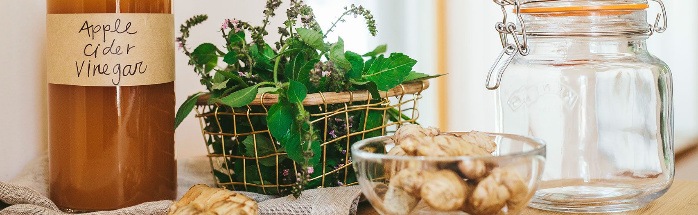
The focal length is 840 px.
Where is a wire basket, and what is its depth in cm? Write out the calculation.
Pixel: (331, 120)
Opposite edges: (209, 156), (416, 110)
Size in the image = √((416 - 209)² + (156 - 110)²) = 212 px
Physical size ≈ 16.4 cm
Distance = focal length × physical size / size in the image = 840 × 16.4 / 212 = 65.0 cm
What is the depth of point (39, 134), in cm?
70.7
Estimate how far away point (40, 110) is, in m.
0.701
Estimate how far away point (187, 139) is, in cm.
84.2
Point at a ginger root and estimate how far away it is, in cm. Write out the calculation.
Pixel: (440, 146)
Opposite edges: (400, 145), (489, 153)
Size in the image = √((489 - 400)² + (153 - 145)²) = 89 px
Physical size ≈ 5.4 cm
Distance = focal length × physical size / size in the image = 840 × 5.4 / 89 = 51.0 cm
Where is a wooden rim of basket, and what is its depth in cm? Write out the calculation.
Pixel: (336, 97)
Opposite edges: (196, 103), (428, 86)
Size in the image = √((428 - 196)² + (103 - 86)²) = 233 px
Physical size ≈ 17.1 cm
Distance = focal length × physical size / size in the image = 840 × 17.1 / 233 = 61.6 cm
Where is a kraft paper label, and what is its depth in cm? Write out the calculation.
Pixel: (110, 48)
Opposite edges: (47, 50), (173, 48)
Size in the image = √((173 - 47)² + (50 - 48)²) = 126 px
Physical size ≈ 9.0 cm
Distance = focal length × physical size / size in the image = 840 × 9.0 / 126 = 60.0 cm
